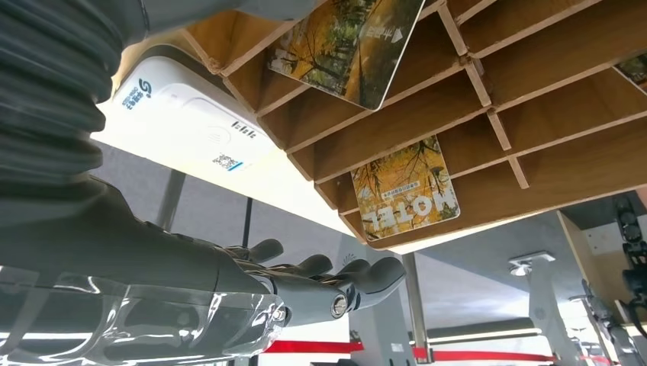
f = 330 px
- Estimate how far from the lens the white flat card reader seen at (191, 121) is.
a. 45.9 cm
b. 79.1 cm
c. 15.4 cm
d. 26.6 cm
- d
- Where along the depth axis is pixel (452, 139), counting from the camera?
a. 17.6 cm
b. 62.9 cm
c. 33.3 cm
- a
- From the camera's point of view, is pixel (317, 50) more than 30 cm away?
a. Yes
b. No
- b
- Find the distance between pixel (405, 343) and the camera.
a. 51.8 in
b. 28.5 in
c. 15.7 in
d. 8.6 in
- a
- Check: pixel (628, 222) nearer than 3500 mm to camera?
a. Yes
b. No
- a
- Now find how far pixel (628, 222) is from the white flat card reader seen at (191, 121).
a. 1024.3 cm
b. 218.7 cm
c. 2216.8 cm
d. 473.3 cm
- b
